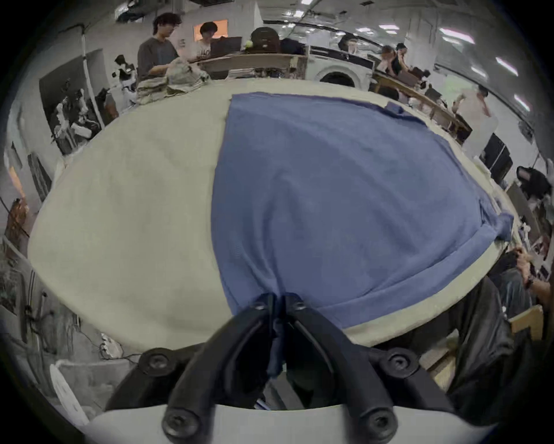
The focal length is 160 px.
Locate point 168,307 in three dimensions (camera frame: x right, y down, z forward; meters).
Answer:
(-0.081, 0.063, 0.095)

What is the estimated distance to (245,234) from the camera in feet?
0.49

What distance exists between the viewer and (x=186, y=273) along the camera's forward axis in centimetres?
11.0

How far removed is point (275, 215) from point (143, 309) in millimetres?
146

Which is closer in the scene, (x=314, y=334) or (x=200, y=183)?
(x=314, y=334)

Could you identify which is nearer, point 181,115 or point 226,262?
point 226,262

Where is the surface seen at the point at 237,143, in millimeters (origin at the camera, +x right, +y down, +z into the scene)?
(-50, -100, 189)

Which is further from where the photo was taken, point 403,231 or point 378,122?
point 378,122

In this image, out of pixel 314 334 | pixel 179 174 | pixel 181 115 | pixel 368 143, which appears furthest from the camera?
pixel 181 115

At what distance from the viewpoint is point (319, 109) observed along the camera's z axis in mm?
274

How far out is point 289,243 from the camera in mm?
149

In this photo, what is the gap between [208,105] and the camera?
0.30 metres

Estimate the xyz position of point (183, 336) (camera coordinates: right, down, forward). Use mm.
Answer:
(-68, 82, 88)

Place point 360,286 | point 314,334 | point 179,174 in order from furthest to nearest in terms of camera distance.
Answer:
1. point 179,174
2. point 360,286
3. point 314,334

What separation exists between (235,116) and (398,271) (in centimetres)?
32.2

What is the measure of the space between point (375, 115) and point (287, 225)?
15.17 inches

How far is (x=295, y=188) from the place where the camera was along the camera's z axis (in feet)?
0.57

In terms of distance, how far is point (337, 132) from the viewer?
21.6 cm

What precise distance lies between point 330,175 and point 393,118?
396mm

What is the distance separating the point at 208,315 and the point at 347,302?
0.11 metres

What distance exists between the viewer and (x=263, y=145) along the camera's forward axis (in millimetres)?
186

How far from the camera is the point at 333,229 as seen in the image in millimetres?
157

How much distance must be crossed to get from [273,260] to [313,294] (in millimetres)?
46
